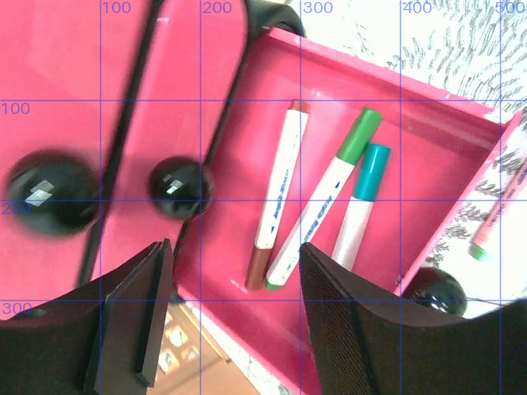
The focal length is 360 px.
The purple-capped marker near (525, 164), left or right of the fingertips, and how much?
right 5.3 inches

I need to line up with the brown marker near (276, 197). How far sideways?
right 1.0 inches

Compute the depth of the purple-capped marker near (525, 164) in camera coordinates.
around 6.3 inches

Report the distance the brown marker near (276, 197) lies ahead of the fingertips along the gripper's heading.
around 2.4 inches

